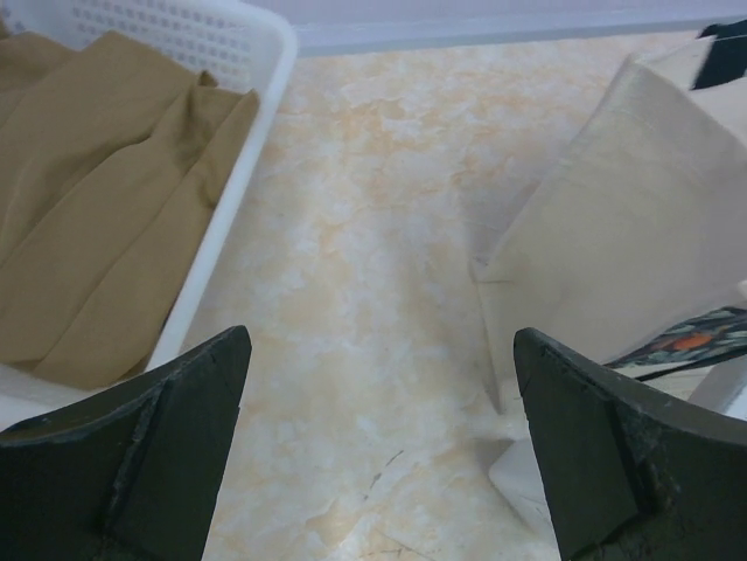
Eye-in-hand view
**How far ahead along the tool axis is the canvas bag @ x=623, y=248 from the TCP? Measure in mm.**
~104 mm

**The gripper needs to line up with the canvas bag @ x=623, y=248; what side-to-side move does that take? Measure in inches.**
5.5 in right

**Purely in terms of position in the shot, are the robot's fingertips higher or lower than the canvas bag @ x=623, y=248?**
lower

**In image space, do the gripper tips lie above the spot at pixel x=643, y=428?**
yes

